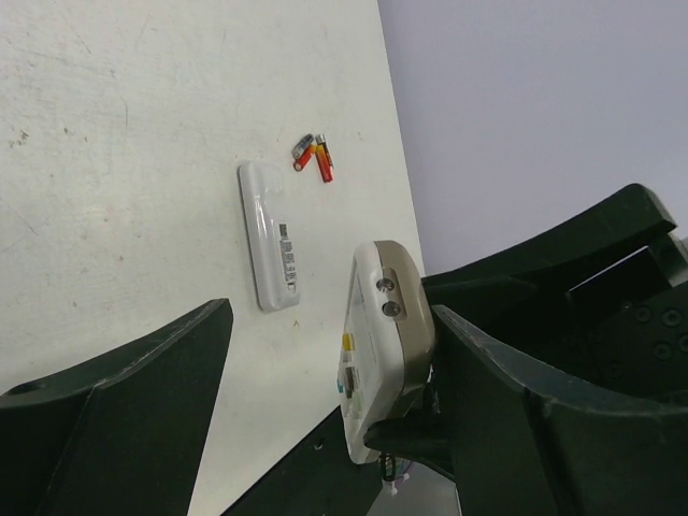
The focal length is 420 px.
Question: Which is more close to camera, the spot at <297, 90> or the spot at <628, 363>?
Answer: spot at <628, 363>

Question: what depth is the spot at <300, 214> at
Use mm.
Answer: 445

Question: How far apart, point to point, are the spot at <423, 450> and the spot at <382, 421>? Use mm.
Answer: 18

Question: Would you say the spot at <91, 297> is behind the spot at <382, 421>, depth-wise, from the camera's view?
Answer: yes

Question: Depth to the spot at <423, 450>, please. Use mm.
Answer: 145

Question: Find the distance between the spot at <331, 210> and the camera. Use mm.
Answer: 503

